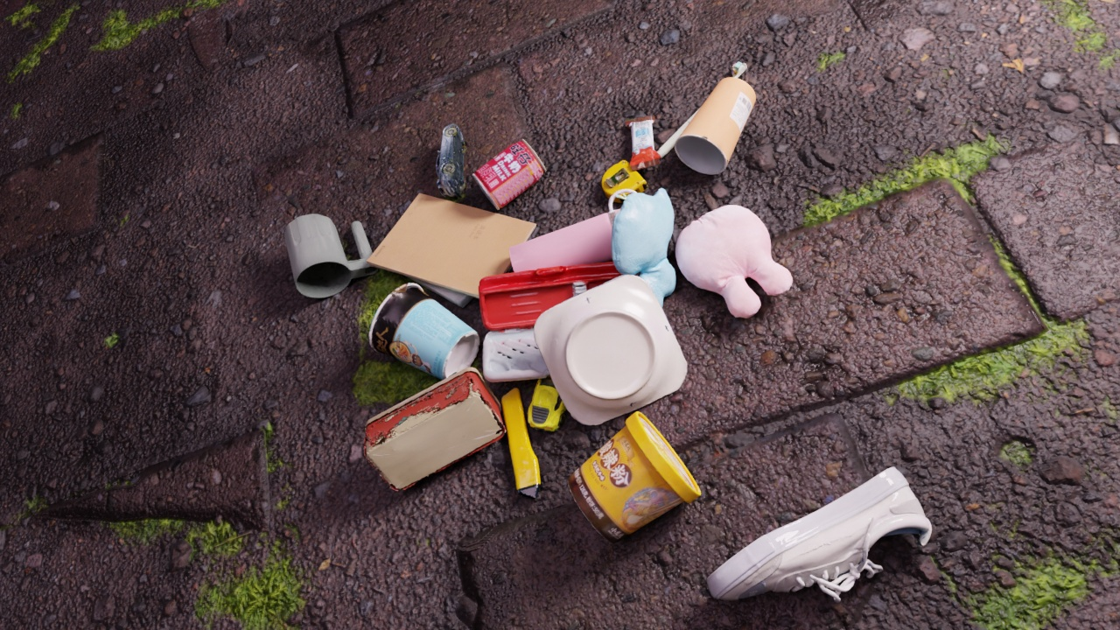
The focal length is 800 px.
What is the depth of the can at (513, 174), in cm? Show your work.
Opposite edges: (483, 192), (536, 153)
True span ≈ 9.8 cm
Apparent span = sqrt((536 - 483)^2 + (192 - 153)^2) = 66 px
Distance from the camera = focal length * true span / apparent span = 800 * 9.8 / 66 = 118.8 cm
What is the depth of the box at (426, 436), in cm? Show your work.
Opposite edges: (370, 462), (494, 397)
True span ≈ 17.8 cm
Apparent span = sqrt((494 - 370)^2 + (462 - 397)^2) = 140 px
Distance from the camera = focal length * true span / apparent span = 800 * 17.8 / 140 = 101.7 cm
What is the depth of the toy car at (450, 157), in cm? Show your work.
Opposite edges: (450, 124), (451, 199)
True span ≈ 11.6 cm
Apparent span = sqrt((451 - 450)^2 + (199 - 124)^2) = 75 px
Distance from the camera = focal length * true span / apparent span = 800 * 11.6 / 75 = 123.7 cm
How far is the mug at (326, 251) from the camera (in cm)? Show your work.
Opposite edges: (287, 252), (371, 252)
True span ≈ 12.9 cm
Apparent span = 371 - 287 = 84 px
Distance from the camera = focal length * true span / apparent span = 800 * 12.9 / 84 = 122.9 cm
